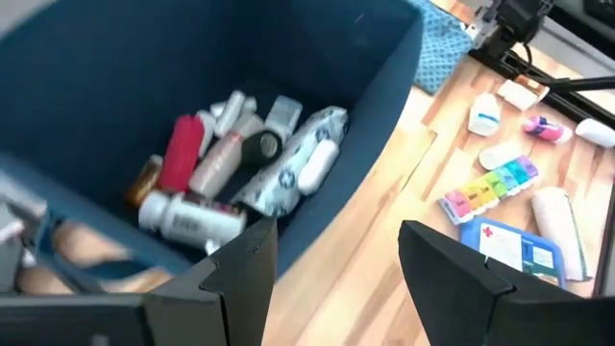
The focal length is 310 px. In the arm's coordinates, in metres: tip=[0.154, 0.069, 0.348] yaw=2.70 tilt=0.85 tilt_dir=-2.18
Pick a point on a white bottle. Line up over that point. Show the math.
White bottle: pixel (193, 220)
Going straight down, the gripper lands at: (271, 310)
Error right in the picture ≈ -0.106 m
Error up in the picture ≈ 0.095 m
Picture right, in the arm's axes = (cos(yaw), sin(yaw)) = (cos(2.70), sin(2.70)) = (-0.904, 0.427)
Picture up, in the arm's axes = (-sin(yaw), cos(yaw)) = (-0.427, -0.904)
Move = error right · picture right + error up · picture up = -0.106 · (-0.904, 0.427) + 0.095 · (-0.427, -0.904) = (0.055, -0.131) m
Goal = tip + move = (0.154, 0.069) + (0.055, -0.131) = (0.209, -0.062) m
Length of the move = √(0.055² + (-0.131)²) = 0.142 m
Lined up to begin with (within 0.02 m)? 0.142 ≥ 0.02, so no
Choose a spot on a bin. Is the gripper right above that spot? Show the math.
Bin: pixel (116, 65)
Going straight down, the gripper lands at: (271, 310)
Error right in the picture ≈ -0.187 m
Error up in the picture ≈ 0.217 m
Picture right, in the arm's axes = (cos(yaw), sin(yaw)) = (cos(2.70), sin(2.70)) = (-0.904, 0.427)
Picture up, in the arm's axes = (-sin(yaw), cos(yaw)) = (-0.427, -0.904)
Move = error right · picture right + error up · picture up = -0.187 · (-0.904, 0.427) + 0.217 · (-0.427, -0.904) = (0.076, -0.276) m
Goal = tip + move = (0.154, 0.069) + (0.076, -0.276) = (0.230, -0.207) m
Length of the move = √(0.076² + (-0.276)²) = 0.286 m
Lined up (within 0.02 m)? 0.286 ≥ 0.02, so no
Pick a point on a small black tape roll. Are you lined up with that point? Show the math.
Small black tape roll: pixel (261, 148)
Going straight down, the gripper lands at: (271, 310)
Error right in the picture ≈ -0.030 m
Error up in the picture ≈ 0.211 m
Picture right, in the arm's axes = (cos(yaw), sin(yaw)) = (cos(2.70), sin(2.70)) = (-0.904, 0.427)
Picture up, in the arm's axes = (-sin(yaw), cos(yaw)) = (-0.427, -0.904)
Move = error right · picture right + error up · picture up = -0.030 · (-0.904, 0.427) + 0.211 · (-0.427, -0.904) = (-0.063, -0.204) m
Goal = tip + move = (0.154, 0.069) + (-0.063, -0.204) = (0.091, -0.135) m
Length of the move = √((-0.063)² + (-0.204)²) = 0.214 m
Lined up (within 0.02 m)? 0.214 ≥ 0.02, so no
